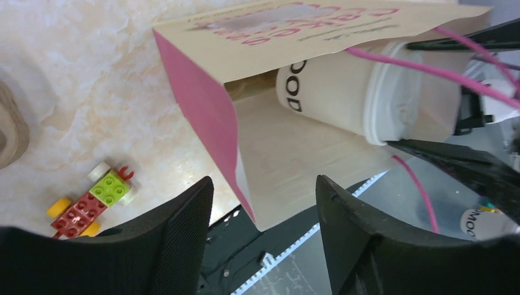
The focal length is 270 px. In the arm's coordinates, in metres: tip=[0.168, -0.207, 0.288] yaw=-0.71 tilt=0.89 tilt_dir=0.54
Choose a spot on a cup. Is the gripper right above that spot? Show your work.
Cup: at (356, 93)
Spot straight below the gripper: (199, 152)
Offset right in the image ≈ 0.088 m
Offset up in the image ≈ 0.059 m
Image right, in the arm's axes = (cos(yaw), sin(yaw)) = (cos(-0.71), sin(-0.71)) = (0.758, -0.652)
Image up, in the arm's axes = (-sin(yaw), cos(yaw)) = (0.652, 0.758)
Move = offset right * image right + offset up * image up = 0.088 * (0.758, -0.652) + 0.059 * (0.652, 0.758) = (0.105, -0.013) m
Target = tip + move = (0.168, -0.207) + (0.105, -0.013) = (0.273, -0.220) m
Length of the move = sqrt(0.105^2 + (-0.013)^2) = 0.106 m
Lined up (within 0.02 m)? 0.106 >= 0.02, so no
